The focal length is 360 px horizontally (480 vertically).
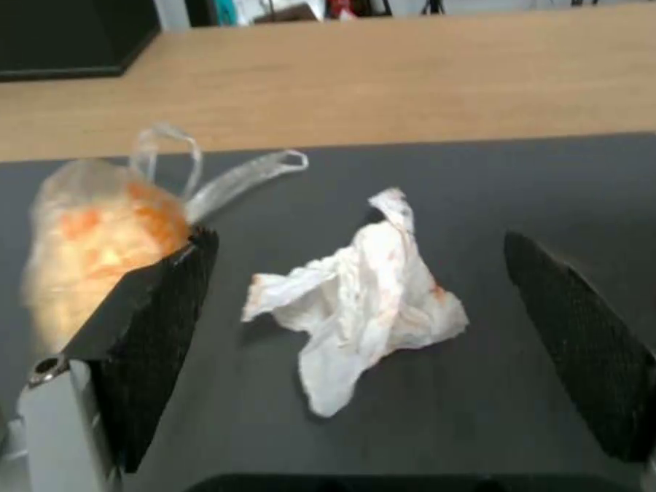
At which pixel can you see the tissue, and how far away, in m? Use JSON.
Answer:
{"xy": [363, 302], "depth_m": 0.184}

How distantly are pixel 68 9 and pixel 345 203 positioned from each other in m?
0.344

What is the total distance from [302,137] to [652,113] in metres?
0.343

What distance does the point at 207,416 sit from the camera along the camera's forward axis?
0.576 feet

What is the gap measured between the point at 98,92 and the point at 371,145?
313mm

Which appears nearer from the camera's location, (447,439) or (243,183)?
(447,439)

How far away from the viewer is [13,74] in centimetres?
41.7

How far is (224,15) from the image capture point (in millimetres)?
749

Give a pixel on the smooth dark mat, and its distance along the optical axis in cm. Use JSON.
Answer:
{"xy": [497, 192], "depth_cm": 25.4}

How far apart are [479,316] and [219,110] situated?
0.288 m

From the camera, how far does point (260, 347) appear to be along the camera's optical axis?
19.6 centimetres

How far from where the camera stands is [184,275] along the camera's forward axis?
0.104 meters

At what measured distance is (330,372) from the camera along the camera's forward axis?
0.170m

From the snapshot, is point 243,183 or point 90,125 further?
point 90,125

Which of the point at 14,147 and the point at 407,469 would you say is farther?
the point at 14,147

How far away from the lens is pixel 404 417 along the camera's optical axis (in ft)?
0.550

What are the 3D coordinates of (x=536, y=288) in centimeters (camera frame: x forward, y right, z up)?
(10.8, 6.5, -1.0)

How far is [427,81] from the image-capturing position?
0.372 metres

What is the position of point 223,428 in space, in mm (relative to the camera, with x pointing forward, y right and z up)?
(172, -50, -66)
